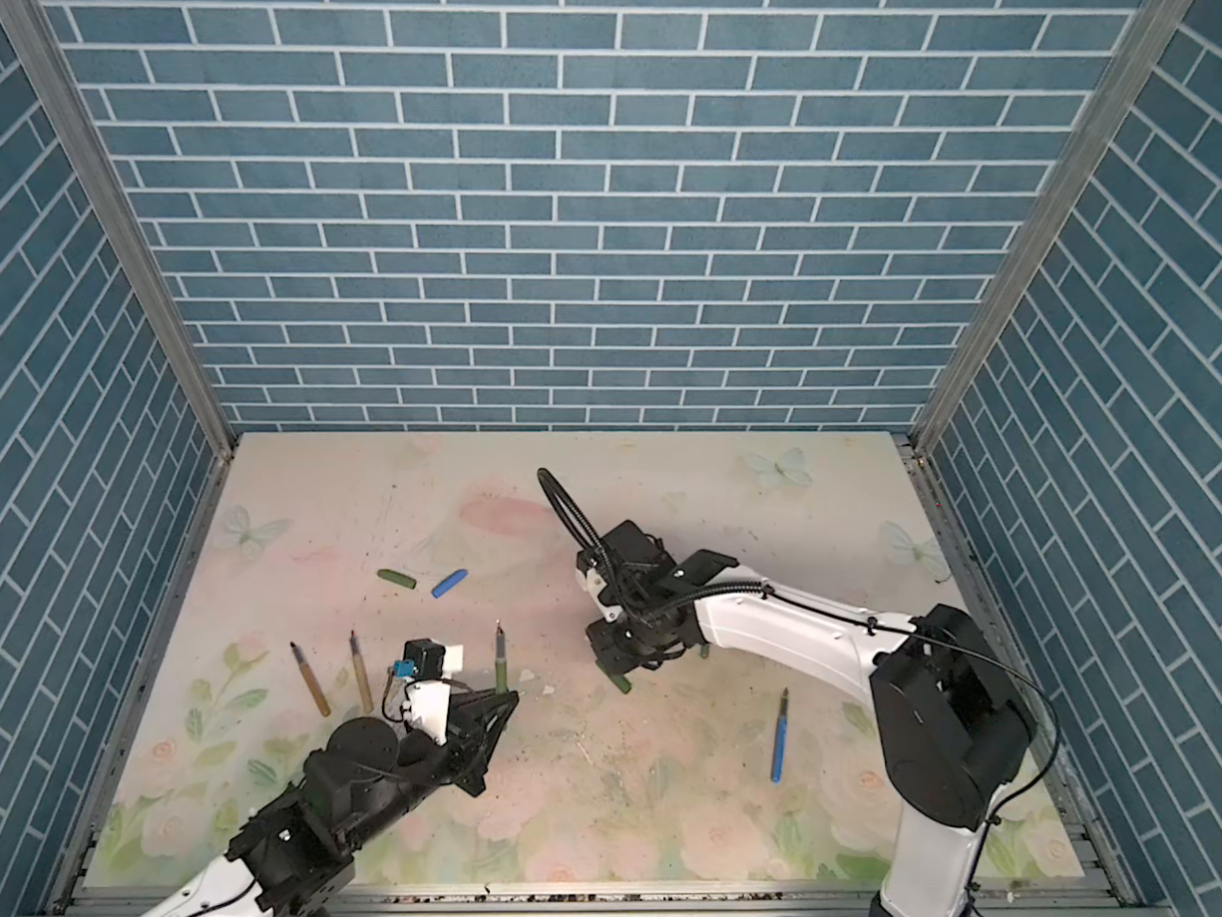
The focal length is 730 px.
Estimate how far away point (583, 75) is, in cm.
83.2
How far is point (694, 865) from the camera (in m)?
0.817
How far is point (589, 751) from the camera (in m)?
0.897
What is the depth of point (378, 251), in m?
1.005
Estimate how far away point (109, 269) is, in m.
0.959
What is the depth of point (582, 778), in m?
0.879
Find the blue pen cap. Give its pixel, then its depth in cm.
(453, 580), 105.4 cm
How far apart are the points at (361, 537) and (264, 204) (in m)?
0.475
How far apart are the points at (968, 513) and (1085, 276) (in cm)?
39.2
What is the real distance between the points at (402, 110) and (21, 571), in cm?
66.9
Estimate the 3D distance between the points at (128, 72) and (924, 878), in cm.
114.3
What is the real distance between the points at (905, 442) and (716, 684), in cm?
60.9
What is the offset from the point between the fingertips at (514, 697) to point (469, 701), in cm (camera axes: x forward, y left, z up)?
-3.2, 4.3, 0.5
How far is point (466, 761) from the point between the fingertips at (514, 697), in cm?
11.0
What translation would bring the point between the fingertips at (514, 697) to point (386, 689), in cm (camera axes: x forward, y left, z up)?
-11.0, 10.8, 3.6
